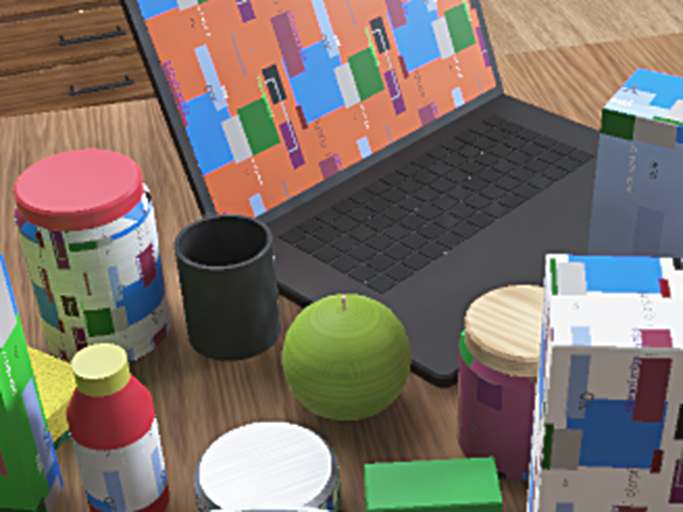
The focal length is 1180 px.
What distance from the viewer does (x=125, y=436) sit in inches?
25.87

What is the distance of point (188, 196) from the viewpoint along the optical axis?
3.289 ft

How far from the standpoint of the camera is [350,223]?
0.935 meters

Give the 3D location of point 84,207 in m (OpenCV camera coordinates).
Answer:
(-0.161, -0.030, 0.751)

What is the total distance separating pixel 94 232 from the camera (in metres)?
0.757

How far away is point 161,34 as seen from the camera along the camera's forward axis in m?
0.875

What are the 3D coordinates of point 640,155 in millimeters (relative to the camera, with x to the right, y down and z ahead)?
(191, -64, 755)

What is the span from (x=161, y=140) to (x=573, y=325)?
736mm

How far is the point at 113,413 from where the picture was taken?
0.652 metres

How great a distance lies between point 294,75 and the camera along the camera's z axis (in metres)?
0.953

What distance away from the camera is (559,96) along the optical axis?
112.3 centimetres
